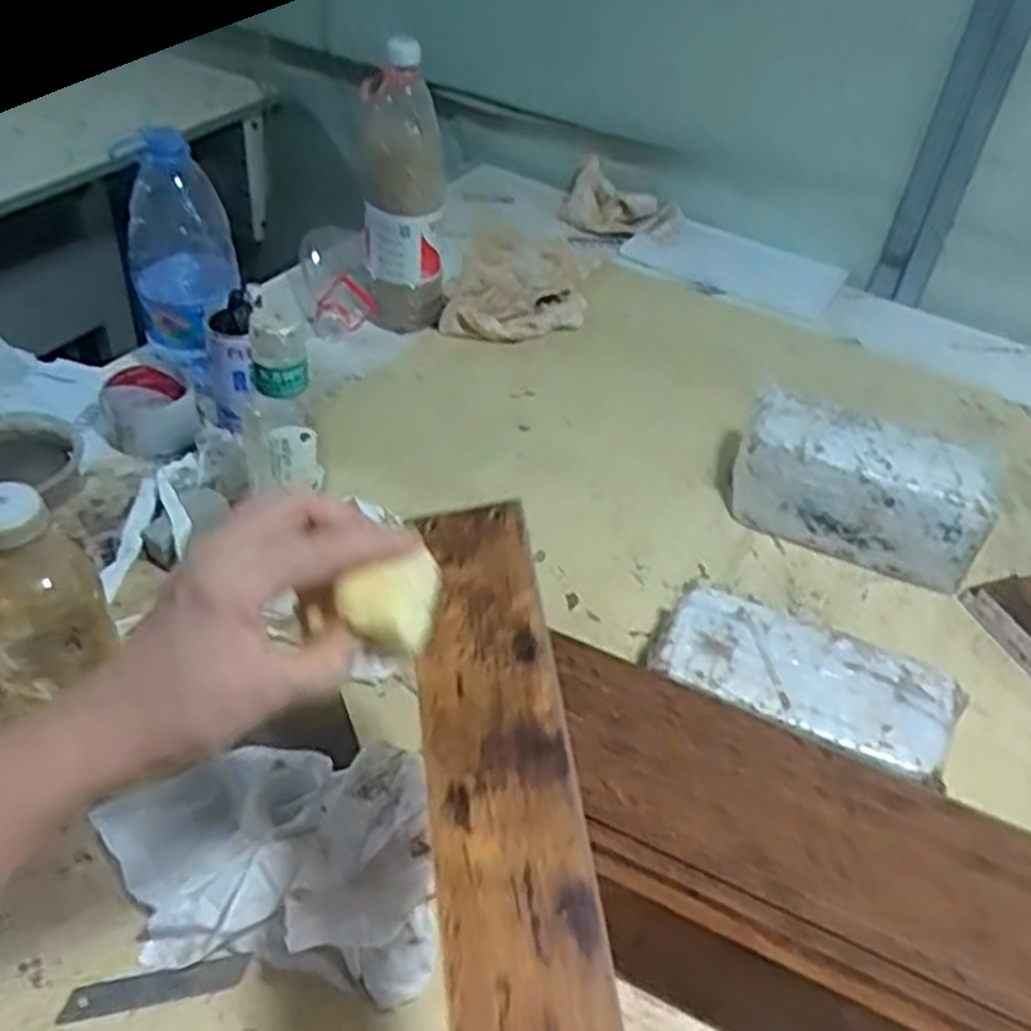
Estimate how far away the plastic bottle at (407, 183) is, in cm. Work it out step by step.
Edges: (394, 35), (416, 330)
Actual size ≈ 30.1 cm
Apparent size = √((416 − 394)² + (330 − 35)²) = 296 px
Focal length ≈ 920 px
Distance from the camera = focal length × actual size / apparent size = 920 × 30.1 / 296 = 93.6 cm
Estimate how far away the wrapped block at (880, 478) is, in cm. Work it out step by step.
Edges: (738, 445), (992, 529)
Actual size ≈ 24.0 cm
Apparent size = √((992 − 738)² + (529 − 445)²) = 268 px
Distance from the camera = focal length × actual size / apparent size = 920 × 24.0 / 268 = 82.4 cm
